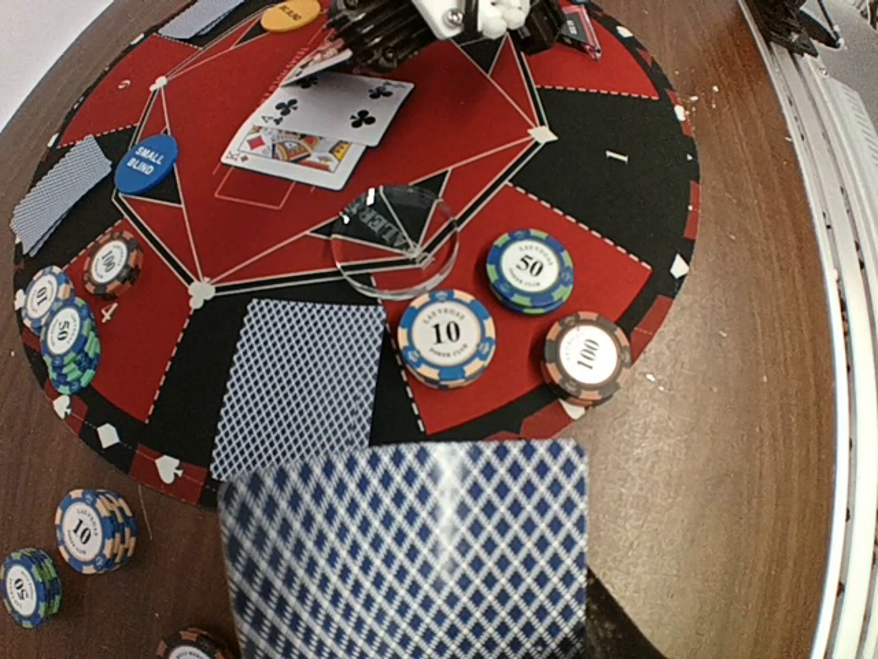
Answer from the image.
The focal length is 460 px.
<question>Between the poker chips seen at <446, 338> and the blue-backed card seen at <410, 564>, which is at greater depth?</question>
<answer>The farther one is the poker chips.</answer>
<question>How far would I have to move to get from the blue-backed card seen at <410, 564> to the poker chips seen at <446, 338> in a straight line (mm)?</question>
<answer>approx 136 millimetres</answer>
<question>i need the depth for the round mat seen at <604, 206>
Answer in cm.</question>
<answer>Depth: 22.9 centimetres.</answer>
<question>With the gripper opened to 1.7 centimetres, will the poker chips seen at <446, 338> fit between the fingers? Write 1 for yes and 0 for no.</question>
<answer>0</answer>
